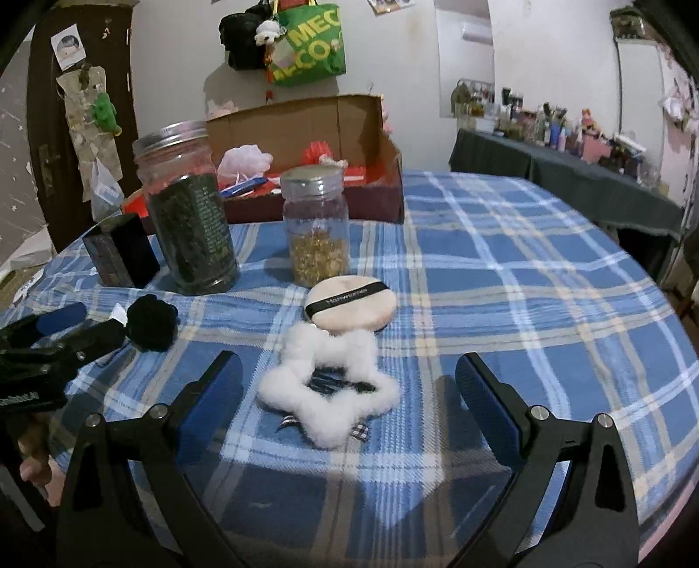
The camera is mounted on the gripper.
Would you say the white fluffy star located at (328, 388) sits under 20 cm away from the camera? yes
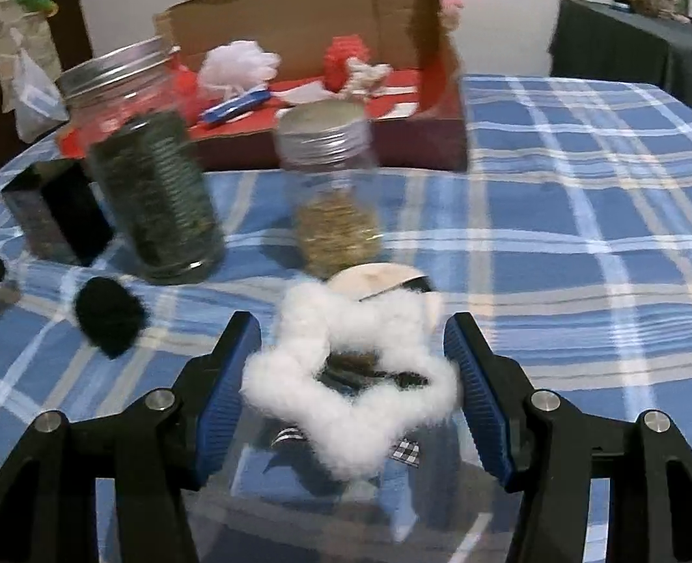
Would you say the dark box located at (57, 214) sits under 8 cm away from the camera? no
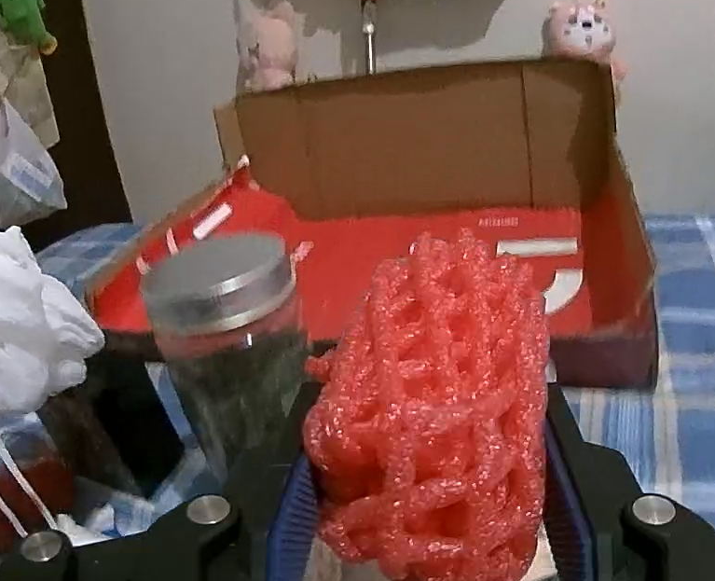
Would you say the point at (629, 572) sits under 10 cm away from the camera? yes
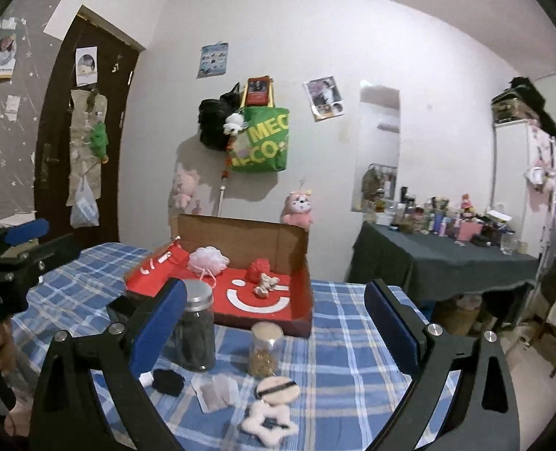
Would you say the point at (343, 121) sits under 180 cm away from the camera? yes
